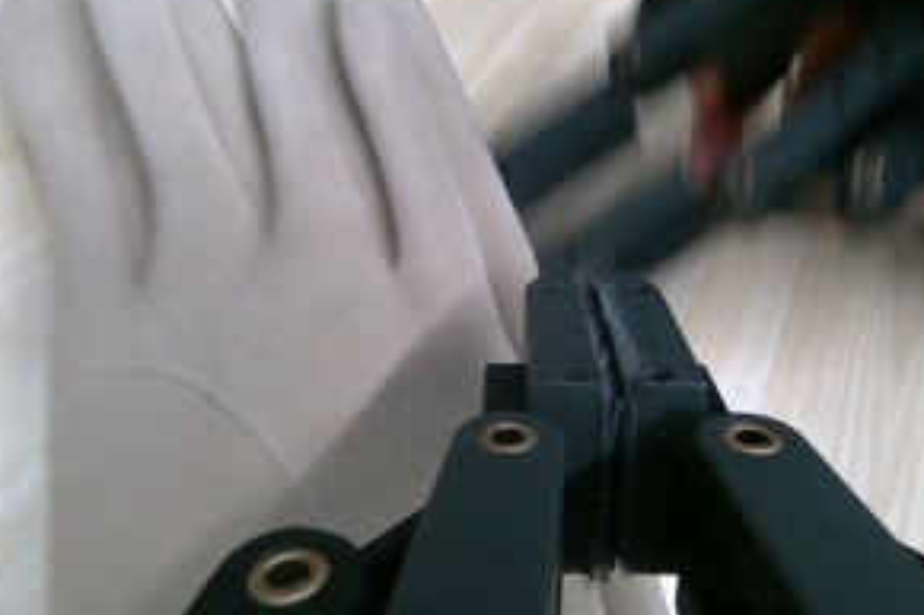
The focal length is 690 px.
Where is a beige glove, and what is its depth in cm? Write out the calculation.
Pixel: (297, 262)
Edges: (57, 292), (523, 241)
Size in pixels = √((523 - 57)² + (292 - 241)²) = 469 px
Real size ≈ 8.6 cm
Depth = focal length · real size / size in pixels = 690 · 8.6 / 469 = 12.7 cm
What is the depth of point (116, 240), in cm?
12.7
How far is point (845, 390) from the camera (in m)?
0.20
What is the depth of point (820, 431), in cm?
18.4
